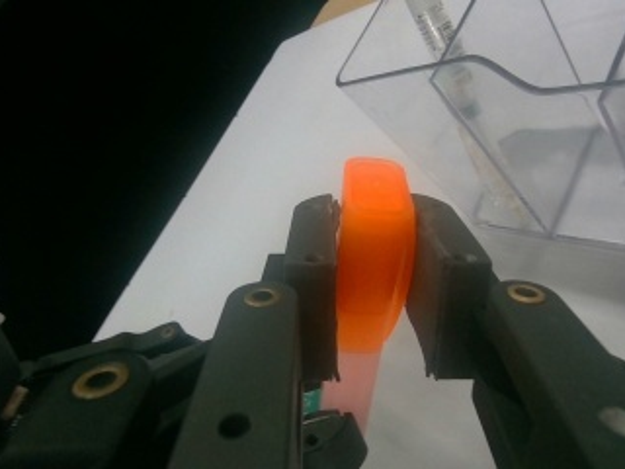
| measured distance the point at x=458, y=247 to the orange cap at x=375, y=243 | 0.018m. |
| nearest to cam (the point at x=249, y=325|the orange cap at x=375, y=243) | The point at x=249, y=325. |
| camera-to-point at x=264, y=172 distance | 0.411m. |
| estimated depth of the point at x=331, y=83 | 0.408m. |
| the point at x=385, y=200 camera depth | 0.093m. |
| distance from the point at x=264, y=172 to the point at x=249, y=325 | 0.354m. |
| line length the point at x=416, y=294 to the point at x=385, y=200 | 0.022m. |
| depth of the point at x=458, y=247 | 0.079m. |
